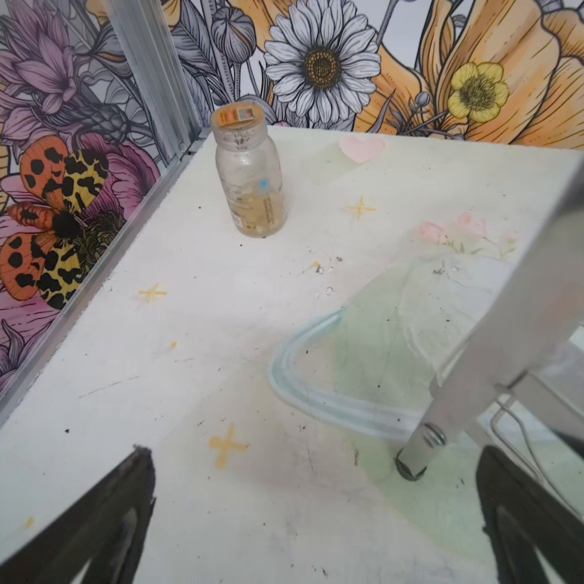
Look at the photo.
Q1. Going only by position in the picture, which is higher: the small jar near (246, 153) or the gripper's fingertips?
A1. the small jar near (246, 153)

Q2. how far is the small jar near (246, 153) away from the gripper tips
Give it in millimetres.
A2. 192 millimeters

